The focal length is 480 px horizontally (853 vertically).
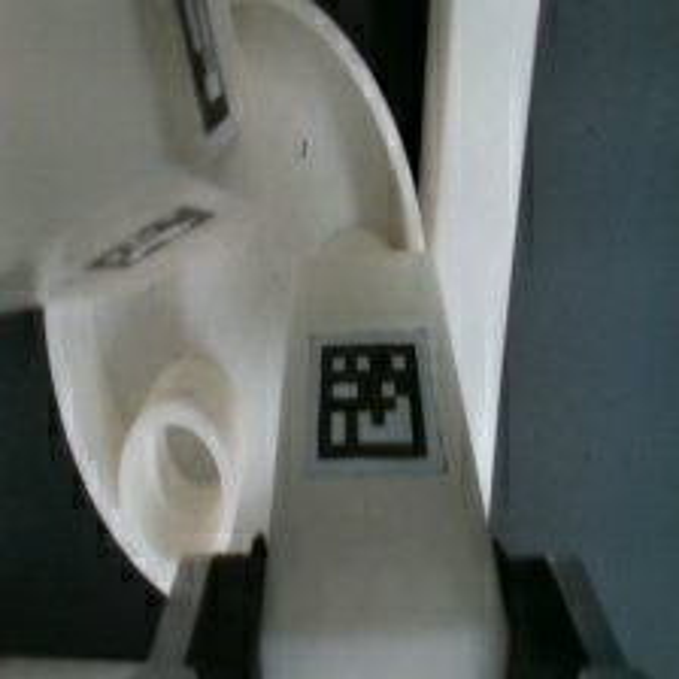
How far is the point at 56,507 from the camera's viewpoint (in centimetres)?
17.0

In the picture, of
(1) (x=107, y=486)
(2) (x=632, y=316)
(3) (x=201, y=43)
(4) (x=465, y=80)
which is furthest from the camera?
(2) (x=632, y=316)

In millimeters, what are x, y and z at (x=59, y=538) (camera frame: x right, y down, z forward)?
(-102, 41, 172)

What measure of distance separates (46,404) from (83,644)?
0.182ft

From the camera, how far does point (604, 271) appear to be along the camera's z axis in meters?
0.157

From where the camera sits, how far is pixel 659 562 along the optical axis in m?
0.179

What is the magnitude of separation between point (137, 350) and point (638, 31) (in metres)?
0.162

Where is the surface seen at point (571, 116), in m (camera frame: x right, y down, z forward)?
(0.070, -0.038, 0.148)

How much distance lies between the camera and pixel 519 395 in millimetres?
165

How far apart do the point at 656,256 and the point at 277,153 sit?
0.124 m

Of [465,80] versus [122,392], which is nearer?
[465,80]

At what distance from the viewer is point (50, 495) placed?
0.555ft

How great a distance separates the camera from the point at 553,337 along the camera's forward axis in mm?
161

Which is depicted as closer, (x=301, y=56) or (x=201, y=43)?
(x=201, y=43)

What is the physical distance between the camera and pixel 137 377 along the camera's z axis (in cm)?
15.2

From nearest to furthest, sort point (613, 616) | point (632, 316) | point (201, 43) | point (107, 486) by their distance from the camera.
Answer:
point (201, 43), point (107, 486), point (632, 316), point (613, 616)

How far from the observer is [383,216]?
140 mm

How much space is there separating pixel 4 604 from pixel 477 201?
18.5cm

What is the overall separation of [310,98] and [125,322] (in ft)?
0.227

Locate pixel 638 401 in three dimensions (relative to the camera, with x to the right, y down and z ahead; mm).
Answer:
(102, 13, 166)

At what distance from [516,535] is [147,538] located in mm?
126

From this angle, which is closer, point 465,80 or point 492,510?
point 465,80

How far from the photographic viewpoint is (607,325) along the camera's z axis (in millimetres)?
161
